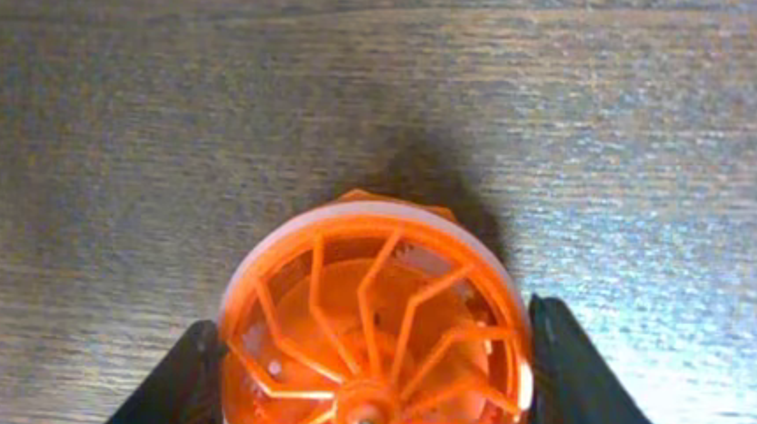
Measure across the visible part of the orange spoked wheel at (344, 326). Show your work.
Actual span ≈ 4.6 cm
Opposite edges: (220, 328), (527, 324)
Span in pixels = √((527 - 220)² + (328 - 324)²) = 307 px
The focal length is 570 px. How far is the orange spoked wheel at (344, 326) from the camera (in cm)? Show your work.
Depth = focal length × actual span / span in pixels = 570 × 4.6 / 307 = 8.5 cm
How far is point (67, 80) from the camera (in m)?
0.12
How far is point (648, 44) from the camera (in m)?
0.10
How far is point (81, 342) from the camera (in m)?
0.12
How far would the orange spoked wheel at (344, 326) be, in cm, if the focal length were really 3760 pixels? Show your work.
Depth = focal length × actual span / span in pixels = 3760 × 4.6 / 307 = 56.3 cm
